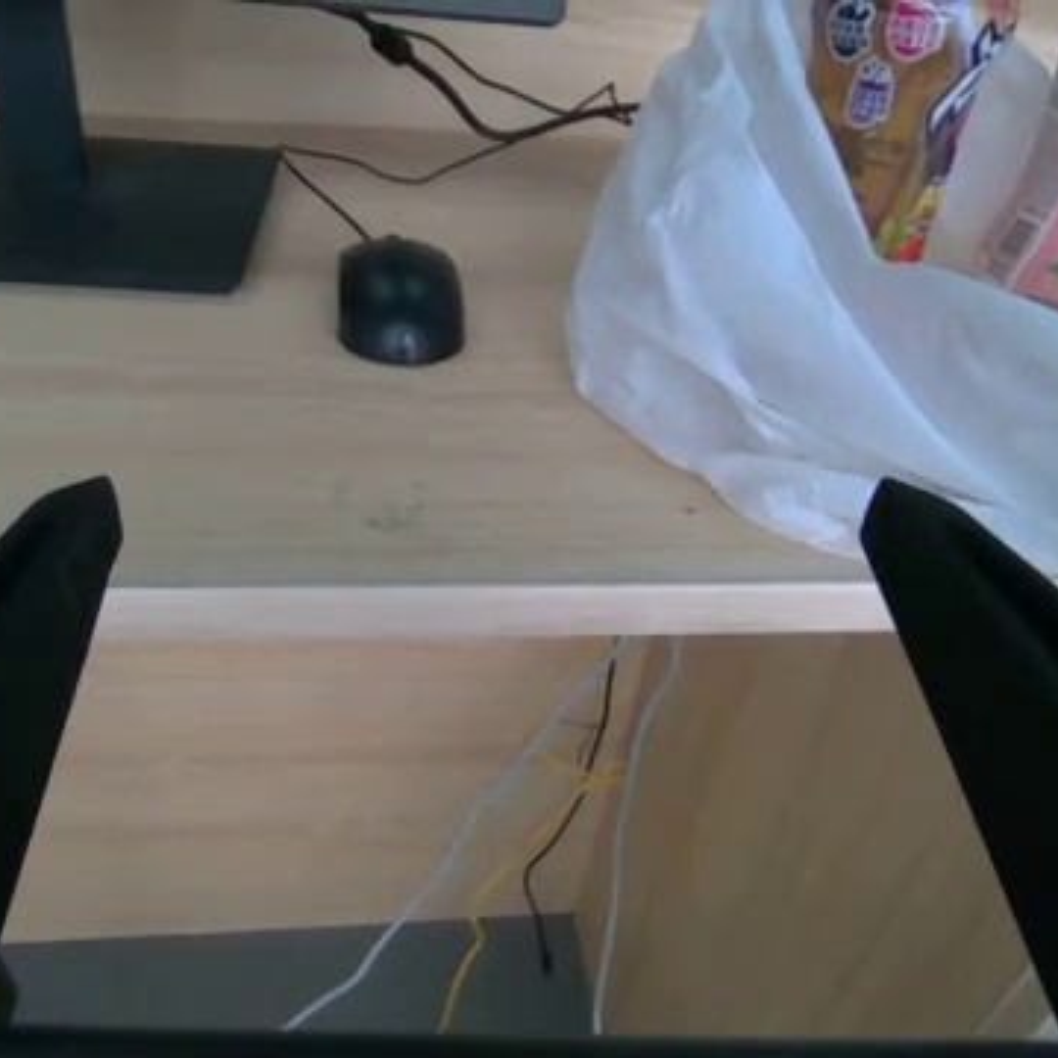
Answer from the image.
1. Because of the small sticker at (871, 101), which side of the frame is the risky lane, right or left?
Right.
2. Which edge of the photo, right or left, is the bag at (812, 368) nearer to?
Right.
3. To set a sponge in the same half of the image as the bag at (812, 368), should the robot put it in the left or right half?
Right.
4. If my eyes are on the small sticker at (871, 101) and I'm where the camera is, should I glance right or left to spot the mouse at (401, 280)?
Left.
